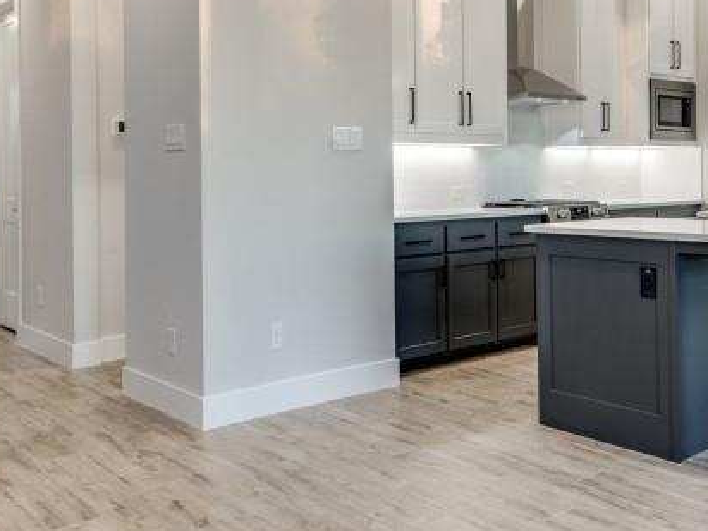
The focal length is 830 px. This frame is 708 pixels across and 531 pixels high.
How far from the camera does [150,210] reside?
4.32m

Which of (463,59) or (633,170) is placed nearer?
(463,59)

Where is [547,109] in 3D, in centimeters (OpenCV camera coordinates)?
(150, -123, 635)

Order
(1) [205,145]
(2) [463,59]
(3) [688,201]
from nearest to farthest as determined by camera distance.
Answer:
(1) [205,145], (2) [463,59], (3) [688,201]

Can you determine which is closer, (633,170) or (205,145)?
(205,145)

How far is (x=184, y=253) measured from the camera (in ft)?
13.3

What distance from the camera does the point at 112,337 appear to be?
5440mm

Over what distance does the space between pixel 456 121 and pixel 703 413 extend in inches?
94.4

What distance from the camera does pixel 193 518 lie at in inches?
118

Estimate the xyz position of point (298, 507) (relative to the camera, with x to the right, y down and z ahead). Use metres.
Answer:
(-0.20, 0.83, 3.07)

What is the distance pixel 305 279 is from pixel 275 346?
0.36m

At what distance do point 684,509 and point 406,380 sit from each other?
79.9 inches

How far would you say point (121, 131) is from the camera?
534cm

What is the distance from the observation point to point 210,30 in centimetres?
383

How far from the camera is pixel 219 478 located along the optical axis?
336cm

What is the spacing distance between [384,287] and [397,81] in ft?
4.05

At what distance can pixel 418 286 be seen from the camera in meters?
4.88

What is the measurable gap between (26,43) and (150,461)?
342 cm

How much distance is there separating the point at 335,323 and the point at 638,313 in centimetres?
160

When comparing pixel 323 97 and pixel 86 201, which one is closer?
pixel 323 97

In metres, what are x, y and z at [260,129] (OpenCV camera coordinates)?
(-0.46, -0.68, 4.03)

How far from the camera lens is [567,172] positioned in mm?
6692

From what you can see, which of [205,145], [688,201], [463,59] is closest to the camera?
[205,145]
